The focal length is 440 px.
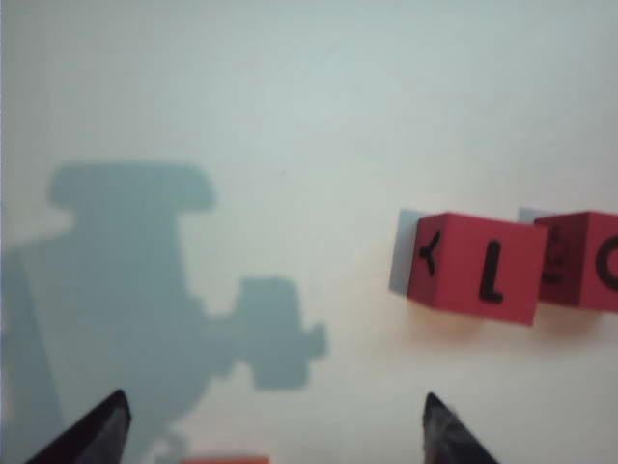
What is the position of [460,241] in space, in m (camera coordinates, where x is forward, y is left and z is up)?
(0.213, -0.069, -0.004)

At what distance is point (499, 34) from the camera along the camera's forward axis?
0.883ft

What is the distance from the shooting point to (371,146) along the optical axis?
0.263m

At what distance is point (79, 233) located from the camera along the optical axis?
0.835 ft

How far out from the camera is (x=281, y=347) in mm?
257

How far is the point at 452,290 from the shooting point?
21.1cm

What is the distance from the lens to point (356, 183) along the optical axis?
262 millimetres

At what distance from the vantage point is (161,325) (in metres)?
0.255

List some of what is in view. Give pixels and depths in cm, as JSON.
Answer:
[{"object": "L-topped pink block", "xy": [473, 268], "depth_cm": 21.2}]

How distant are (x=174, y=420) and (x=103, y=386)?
45 mm

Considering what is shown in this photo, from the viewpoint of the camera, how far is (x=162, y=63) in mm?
260

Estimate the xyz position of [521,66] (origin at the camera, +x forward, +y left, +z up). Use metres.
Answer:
(0.269, -0.125, 0.102)

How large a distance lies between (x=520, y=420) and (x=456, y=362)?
5.2 cm

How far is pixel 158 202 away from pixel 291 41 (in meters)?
0.124

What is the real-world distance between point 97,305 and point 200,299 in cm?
5.9
